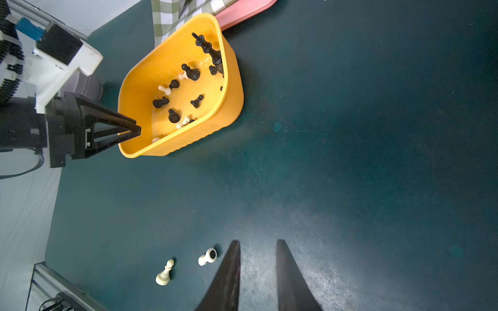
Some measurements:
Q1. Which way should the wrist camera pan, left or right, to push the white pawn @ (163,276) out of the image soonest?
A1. right

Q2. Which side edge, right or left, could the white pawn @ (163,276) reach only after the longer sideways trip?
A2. right

